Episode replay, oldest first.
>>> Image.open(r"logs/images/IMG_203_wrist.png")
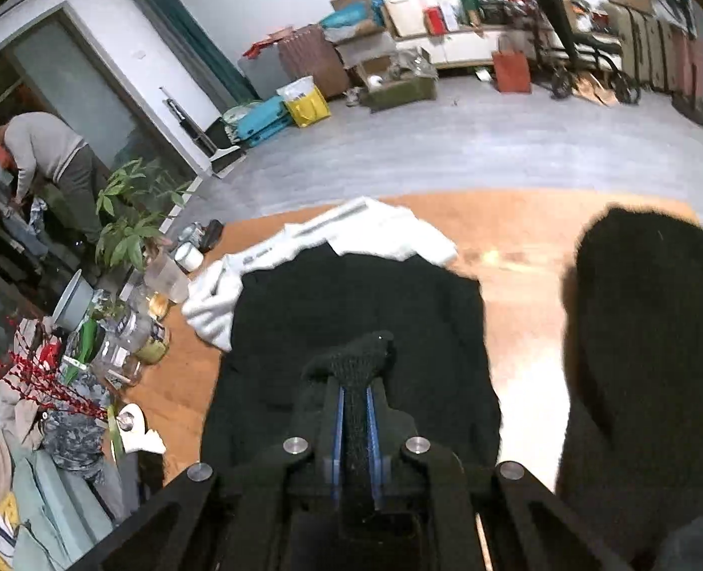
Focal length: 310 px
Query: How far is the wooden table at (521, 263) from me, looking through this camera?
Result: 0.395 m
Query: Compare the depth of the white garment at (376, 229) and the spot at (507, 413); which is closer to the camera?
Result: The spot at (507, 413)
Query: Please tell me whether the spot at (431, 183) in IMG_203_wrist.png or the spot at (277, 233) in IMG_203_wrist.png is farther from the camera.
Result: The spot at (431, 183) in IMG_203_wrist.png
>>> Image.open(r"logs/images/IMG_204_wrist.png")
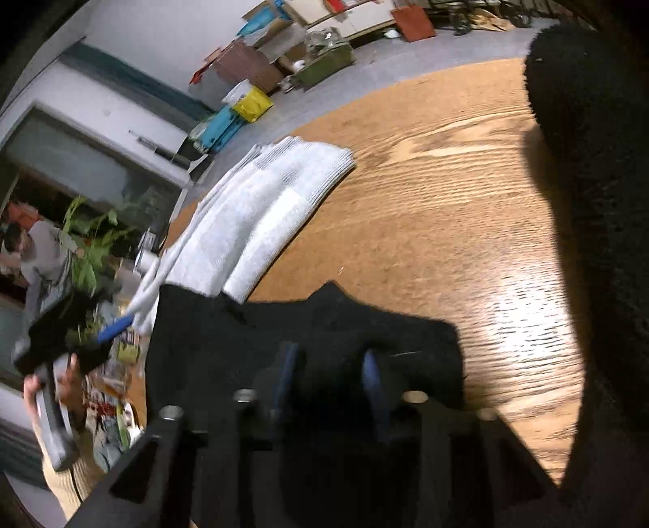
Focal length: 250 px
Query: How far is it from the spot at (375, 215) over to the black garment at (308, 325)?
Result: 0.108 m
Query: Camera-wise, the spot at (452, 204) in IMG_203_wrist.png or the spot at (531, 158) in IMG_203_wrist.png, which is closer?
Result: The spot at (452, 204) in IMG_203_wrist.png
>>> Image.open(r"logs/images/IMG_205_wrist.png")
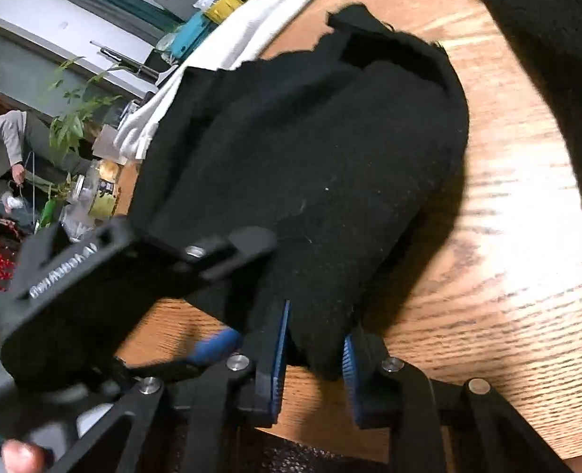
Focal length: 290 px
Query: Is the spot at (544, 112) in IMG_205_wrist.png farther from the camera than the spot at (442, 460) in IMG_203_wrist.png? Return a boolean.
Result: True
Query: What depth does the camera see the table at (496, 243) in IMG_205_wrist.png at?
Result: 0.112 m
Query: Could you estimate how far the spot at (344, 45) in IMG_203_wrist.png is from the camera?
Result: 1.791 m
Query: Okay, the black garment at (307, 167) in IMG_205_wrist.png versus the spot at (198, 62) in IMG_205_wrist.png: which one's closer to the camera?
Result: The black garment at (307, 167) in IMG_205_wrist.png
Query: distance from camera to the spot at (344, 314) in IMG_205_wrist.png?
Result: 0.109 m
